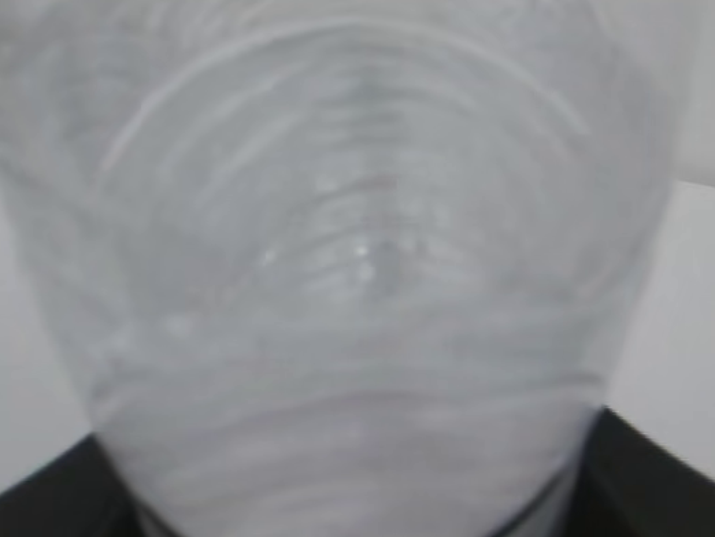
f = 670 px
Operator: Now find how far point (611, 397) is from point (677, 145). I need it in millimeters. Number only.
Robot: 186
Operator: Less than 160 millimetres from the camera: is that where point (611, 397) is?
Robot: nope
Operator: which one closer to camera, point (23, 203) or point (677, 145)?
Robot: point (23, 203)
